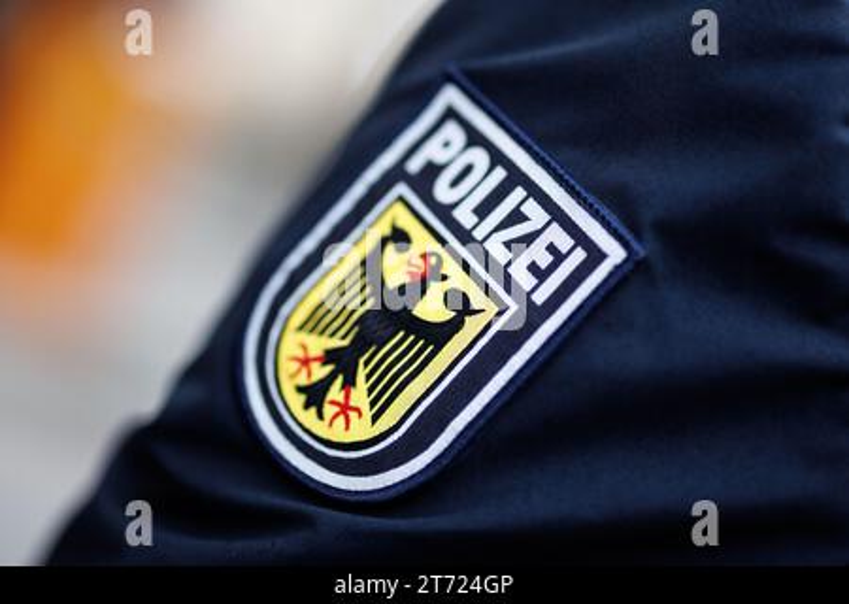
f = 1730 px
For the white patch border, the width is 56 millimeters.
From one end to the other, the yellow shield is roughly 52 millimeters.
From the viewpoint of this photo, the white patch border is 378 millimeters away.
